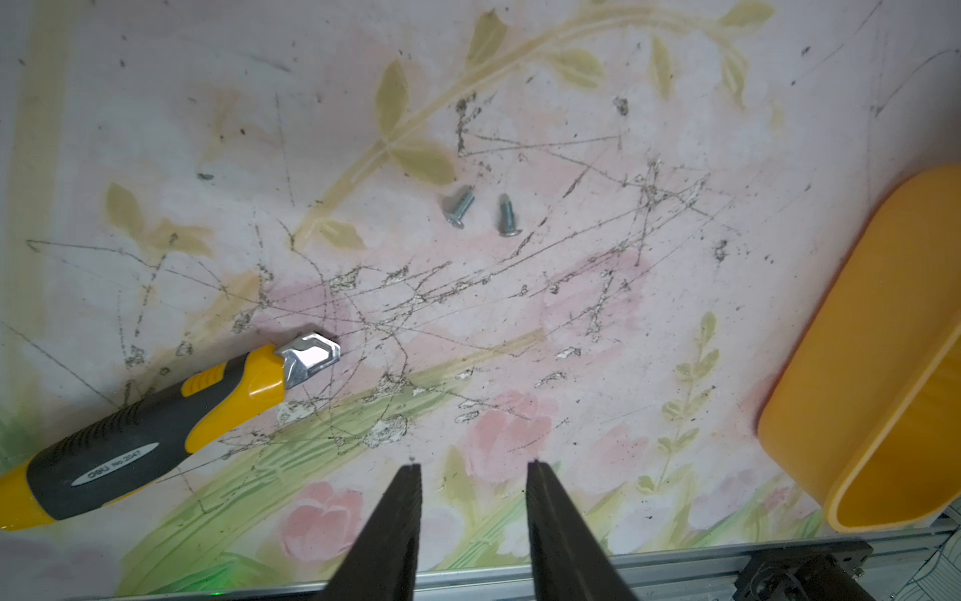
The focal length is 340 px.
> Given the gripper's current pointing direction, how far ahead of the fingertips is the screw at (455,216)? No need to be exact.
~0.09 meters.
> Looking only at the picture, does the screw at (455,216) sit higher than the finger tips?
Yes.
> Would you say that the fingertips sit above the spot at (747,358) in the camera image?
No.
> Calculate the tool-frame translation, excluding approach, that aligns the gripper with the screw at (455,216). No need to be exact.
0.01 meters left and 0.05 meters up.
